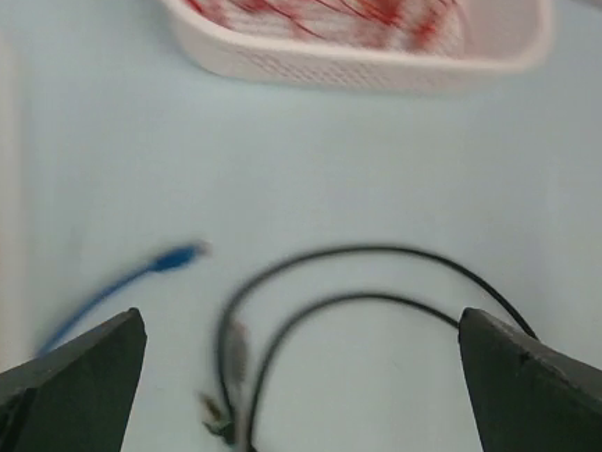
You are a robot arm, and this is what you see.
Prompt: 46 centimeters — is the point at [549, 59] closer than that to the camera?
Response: No.

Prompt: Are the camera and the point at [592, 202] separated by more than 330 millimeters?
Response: Yes.

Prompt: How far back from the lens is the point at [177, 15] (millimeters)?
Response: The point at [177, 15] sits about 383 millimeters away.

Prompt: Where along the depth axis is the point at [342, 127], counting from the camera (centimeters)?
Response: Estimated at 48.8 centimeters.

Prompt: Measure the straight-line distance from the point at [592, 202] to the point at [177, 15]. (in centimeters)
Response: approx 43.3 centimeters

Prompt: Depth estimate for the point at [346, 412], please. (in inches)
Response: Somewhere near 16.3 inches.

